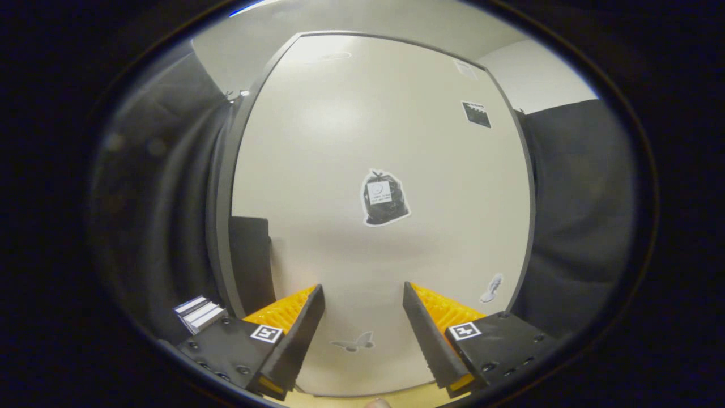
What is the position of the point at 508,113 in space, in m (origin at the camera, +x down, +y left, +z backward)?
(-0.185, -0.231, -0.194)

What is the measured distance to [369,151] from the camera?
16.4cm

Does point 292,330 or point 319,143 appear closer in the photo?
point 292,330

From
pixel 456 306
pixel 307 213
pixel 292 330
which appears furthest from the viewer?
pixel 307 213

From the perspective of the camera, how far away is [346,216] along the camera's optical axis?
6.28 inches

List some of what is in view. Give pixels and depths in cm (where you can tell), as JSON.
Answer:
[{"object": "feather", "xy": [491, 288], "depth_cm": 17.3}, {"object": "small striped white box", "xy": [200, 313]}, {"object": "black bag sticker", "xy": [385, 198], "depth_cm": 16.4}, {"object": "pale wall", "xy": [538, 73]}, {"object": "dark panel", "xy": [249, 260]}, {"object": "butterfly", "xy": [354, 346], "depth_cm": 15.5}]

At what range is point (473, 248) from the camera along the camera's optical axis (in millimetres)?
172

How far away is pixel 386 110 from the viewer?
168mm

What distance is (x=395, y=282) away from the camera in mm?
162

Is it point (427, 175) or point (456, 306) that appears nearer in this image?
point (456, 306)

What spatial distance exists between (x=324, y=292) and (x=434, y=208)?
0.455ft

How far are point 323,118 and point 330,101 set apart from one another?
27mm

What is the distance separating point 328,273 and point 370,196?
87mm

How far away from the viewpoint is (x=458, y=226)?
0.561 feet

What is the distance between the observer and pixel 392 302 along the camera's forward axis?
16.1cm

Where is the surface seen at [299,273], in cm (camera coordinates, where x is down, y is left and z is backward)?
(6.5, 6.2, -15.3)

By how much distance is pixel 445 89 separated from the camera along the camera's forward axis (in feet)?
0.591

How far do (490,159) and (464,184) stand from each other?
6.2 centimetres
